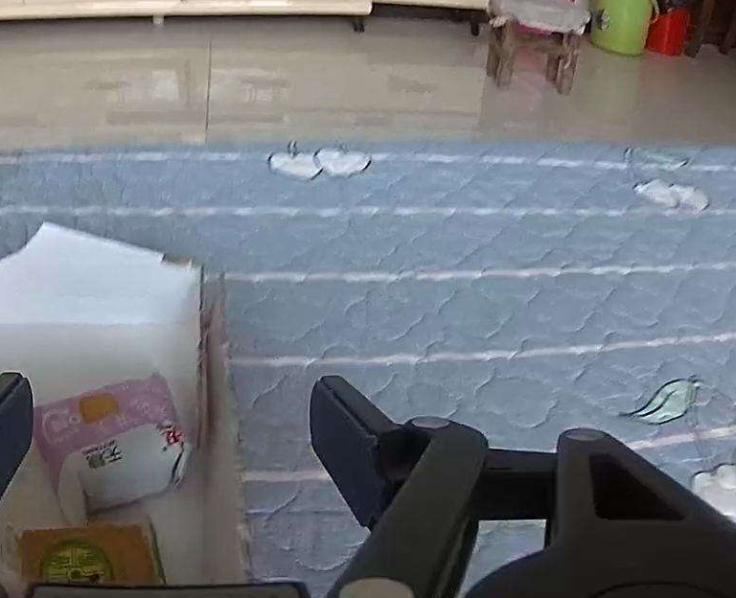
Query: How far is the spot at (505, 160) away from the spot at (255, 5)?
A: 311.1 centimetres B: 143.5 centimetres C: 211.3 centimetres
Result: C
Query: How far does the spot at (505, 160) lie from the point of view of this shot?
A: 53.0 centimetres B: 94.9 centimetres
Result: A
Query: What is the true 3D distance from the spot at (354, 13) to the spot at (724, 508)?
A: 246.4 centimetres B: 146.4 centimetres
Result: A
